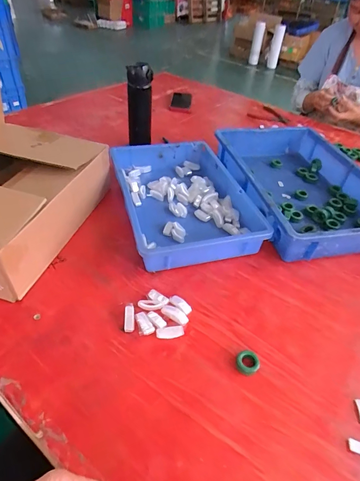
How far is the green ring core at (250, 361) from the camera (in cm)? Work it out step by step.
Edges: (247, 350), (247, 375)
Physical size ~ 3.5 cm
Size in pixels = 375 - 350 = 25 px
Focal length ~ 320 px
Distance from the camera = focal length * physical size / size in pixels = 320 * 3.5 / 25 = 44.8 cm
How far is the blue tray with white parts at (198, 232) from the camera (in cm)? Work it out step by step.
Edges: (136, 249), (270, 225)
Physical size ~ 29.2 cm
Size in pixels = sqrt((270 - 136)**2 + (249 - 225)**2) = 136 px
Distance from the camera = focal length * physical size / size in pixels = 320 * 29.2 / 136 = 68.7 cm
